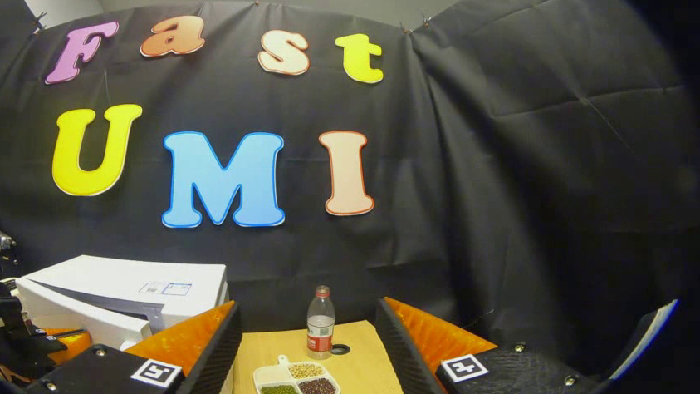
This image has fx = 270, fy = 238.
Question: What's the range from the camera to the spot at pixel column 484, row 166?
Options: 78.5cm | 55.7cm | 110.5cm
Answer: 78.5cm

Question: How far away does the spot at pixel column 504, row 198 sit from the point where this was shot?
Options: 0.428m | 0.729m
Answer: 0.729m

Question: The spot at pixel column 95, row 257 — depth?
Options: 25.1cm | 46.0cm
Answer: 46.0cm

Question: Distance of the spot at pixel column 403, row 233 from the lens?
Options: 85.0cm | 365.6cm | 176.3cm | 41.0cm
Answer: 85.0cm

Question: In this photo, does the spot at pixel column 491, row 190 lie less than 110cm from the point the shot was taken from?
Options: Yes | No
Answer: Yes

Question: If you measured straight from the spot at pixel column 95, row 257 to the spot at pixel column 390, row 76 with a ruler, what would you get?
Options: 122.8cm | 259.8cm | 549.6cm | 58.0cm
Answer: 122.8cm

